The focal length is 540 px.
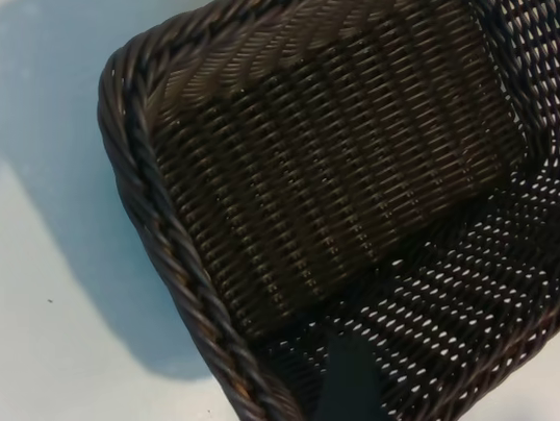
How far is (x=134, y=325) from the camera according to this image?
0.568 ft

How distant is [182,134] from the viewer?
0.547 feet

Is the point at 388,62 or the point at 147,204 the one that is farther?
the point at 388,62

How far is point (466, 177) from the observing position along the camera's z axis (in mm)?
195

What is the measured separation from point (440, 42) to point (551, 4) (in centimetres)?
3.6

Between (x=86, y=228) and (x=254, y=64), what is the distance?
0.237 ft

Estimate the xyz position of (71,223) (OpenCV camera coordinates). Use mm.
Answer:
(-64, 4, 164)

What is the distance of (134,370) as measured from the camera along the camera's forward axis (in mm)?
174

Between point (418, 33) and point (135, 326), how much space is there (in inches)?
5.36

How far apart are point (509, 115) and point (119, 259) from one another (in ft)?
0.480

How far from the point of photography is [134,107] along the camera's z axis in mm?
123

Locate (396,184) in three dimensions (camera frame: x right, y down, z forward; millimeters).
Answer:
(40, -9, 188)

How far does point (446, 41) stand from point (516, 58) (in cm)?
2.6

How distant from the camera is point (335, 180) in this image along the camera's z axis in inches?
7.17

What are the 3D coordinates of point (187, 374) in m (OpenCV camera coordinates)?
(-0.031, 0.054, 0.181)

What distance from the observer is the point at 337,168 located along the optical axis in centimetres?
18.2

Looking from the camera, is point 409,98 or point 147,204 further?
point 409,98

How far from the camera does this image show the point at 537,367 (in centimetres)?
23.6

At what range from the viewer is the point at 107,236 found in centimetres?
16.8

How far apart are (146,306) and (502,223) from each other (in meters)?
0.123
